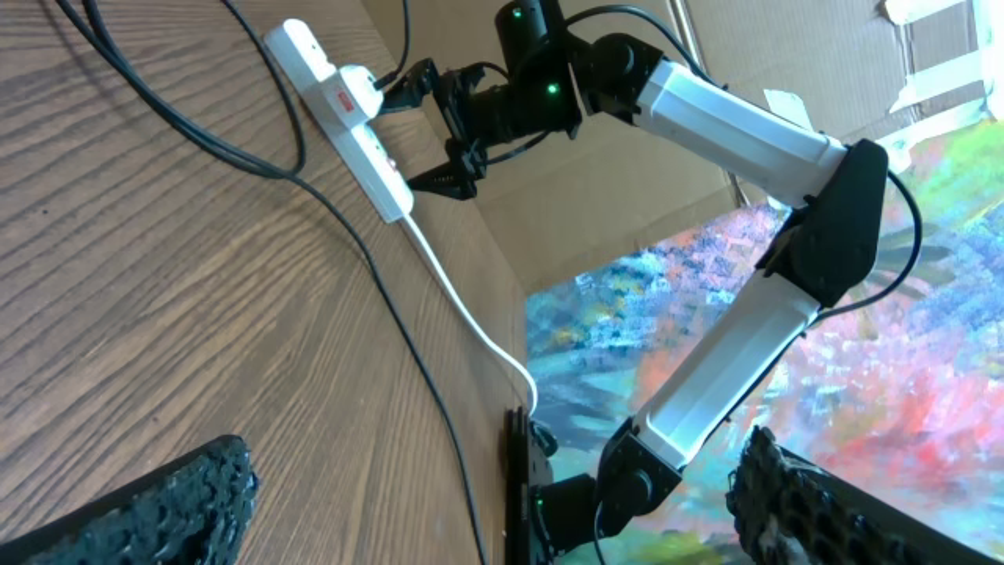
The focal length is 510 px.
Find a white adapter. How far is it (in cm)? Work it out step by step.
Position in the image: (339, 94)
Edge pixels: (324, 131), (381, 94)
Size in pixels = √((381 - 324)² + (131 - 94)²) = 68 px
Actual size ≈ 6.3 cm
Depth = focal length × actual size / size in pixels = 510 × 6.3 / 68 = 47.2 cm
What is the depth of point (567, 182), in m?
0.928
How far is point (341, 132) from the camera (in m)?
0.479
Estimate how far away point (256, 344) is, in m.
0.292
